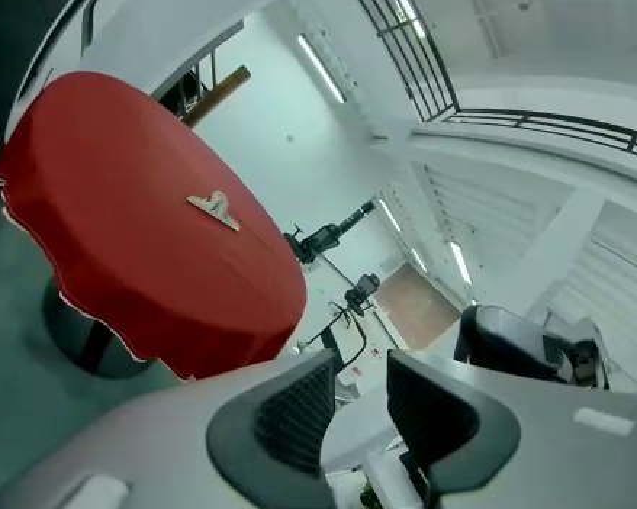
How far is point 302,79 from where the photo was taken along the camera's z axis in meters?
3.167

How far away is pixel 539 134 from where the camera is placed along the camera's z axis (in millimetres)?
1097

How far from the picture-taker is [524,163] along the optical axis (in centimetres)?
117.9

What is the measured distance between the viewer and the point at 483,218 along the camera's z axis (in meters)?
2.438

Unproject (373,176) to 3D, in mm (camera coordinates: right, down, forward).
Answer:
(1128, -1667, 4339)

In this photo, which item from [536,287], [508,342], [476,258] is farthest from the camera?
[476,258]

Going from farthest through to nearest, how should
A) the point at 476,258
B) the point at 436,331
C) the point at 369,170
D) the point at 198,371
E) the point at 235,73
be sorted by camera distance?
1. the point at 436,331
2. the point at 369,170
3. the point at 476,258
4. the point at 235,73
5. the point at 198,371

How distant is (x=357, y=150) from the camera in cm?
400.3

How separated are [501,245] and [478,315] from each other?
334.5cm

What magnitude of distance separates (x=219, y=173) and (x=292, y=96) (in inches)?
131.69

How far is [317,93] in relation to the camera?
3338 millimetres

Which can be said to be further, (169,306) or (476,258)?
(476,258)

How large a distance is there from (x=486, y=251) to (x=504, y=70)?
313.0 cm

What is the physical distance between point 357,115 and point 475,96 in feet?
7.553

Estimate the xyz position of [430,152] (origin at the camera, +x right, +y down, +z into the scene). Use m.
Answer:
(1.361, -1.291, 2.342)

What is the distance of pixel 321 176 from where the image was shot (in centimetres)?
414.0

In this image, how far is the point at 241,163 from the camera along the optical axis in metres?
3.695

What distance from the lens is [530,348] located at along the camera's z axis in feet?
0.316

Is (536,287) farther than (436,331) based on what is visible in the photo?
No

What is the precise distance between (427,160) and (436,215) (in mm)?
1350

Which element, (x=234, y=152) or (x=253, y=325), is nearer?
(x=253, y=325)

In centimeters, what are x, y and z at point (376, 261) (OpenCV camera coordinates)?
(164.7, 21.3, 607.6)

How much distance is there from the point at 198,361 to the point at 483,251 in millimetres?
3979
